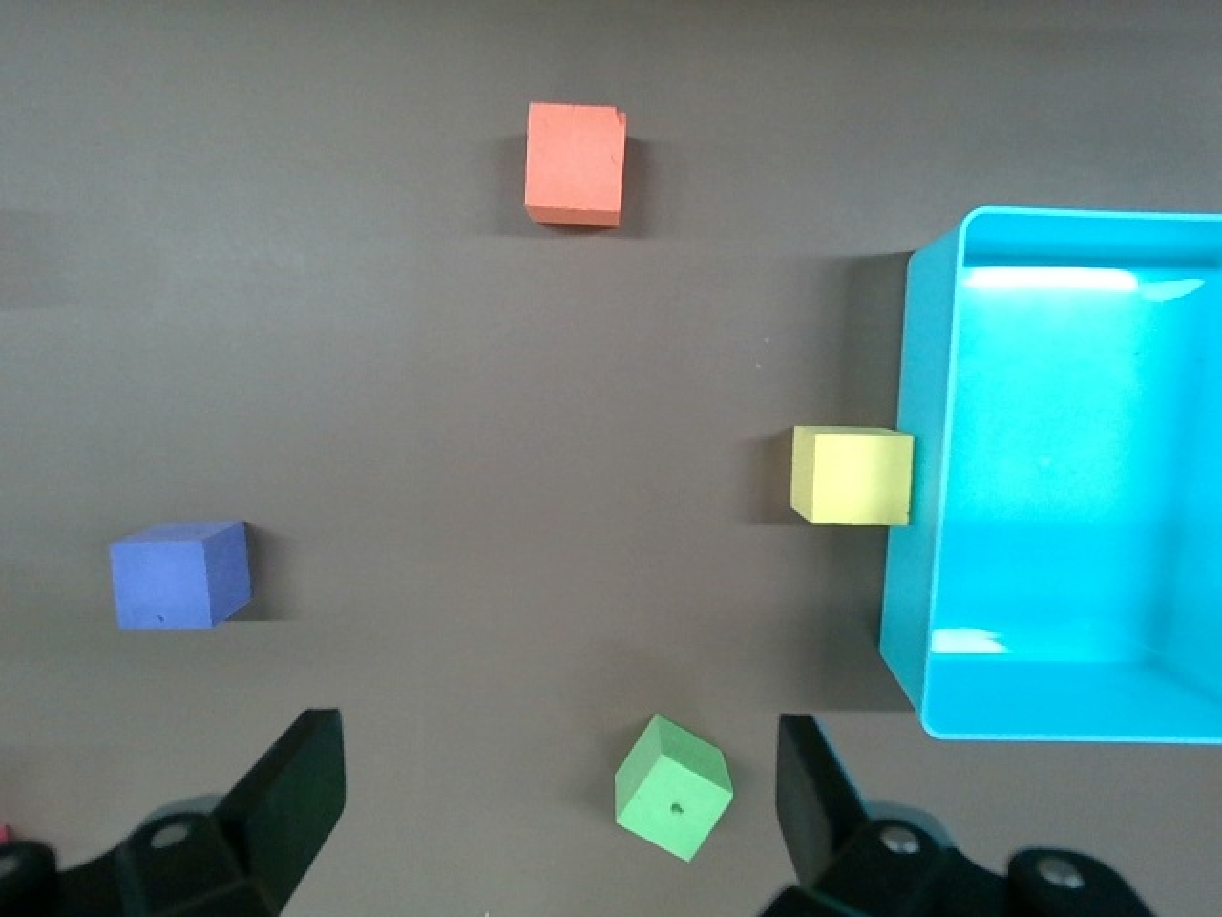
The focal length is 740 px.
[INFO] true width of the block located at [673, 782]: 7.8 centimeters.
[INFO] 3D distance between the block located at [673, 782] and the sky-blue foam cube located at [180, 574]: 35.4 centimeters.
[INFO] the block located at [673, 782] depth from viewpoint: 49.9 centimeters.
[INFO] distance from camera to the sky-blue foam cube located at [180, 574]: 47.9 centimeters.
